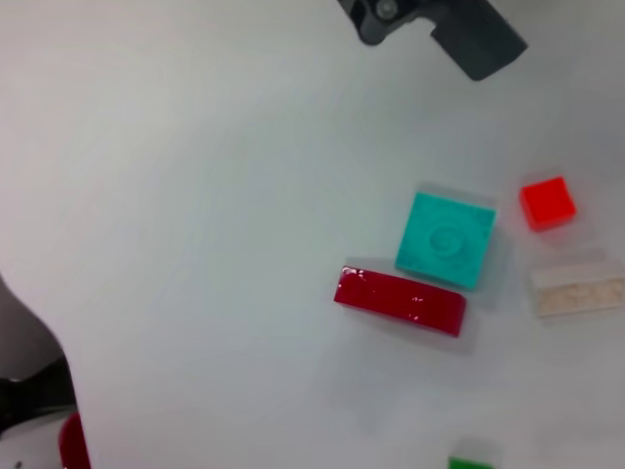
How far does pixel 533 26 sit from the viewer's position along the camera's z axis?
264 millimetres

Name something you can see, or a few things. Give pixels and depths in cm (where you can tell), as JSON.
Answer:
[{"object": "teal block", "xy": [445, 239], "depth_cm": 23.8}, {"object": "green block", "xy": [471, 468]}]

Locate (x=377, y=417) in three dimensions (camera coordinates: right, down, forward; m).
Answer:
(0.025, 0.070, 0.234)

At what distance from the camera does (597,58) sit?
25.5 cm

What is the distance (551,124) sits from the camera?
0.252 metres

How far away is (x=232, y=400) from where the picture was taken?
0.246 m

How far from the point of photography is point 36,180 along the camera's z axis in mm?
290

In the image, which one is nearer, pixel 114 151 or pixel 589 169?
pixel 589 169

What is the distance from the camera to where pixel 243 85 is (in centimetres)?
28.4

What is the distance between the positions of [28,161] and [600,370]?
26.3cm

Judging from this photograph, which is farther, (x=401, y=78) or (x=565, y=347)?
(x=401, y=78)

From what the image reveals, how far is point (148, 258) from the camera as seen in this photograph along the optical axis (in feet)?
0.884

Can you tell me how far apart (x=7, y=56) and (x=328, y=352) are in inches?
8.71

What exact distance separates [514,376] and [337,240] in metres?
0.087

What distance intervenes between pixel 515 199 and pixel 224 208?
0.122 meters

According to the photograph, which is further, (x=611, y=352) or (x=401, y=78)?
(x=401, y=78)

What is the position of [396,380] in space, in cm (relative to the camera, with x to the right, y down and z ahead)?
(3.2, 5.7, 23.7)

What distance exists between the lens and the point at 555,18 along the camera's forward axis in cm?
26.3
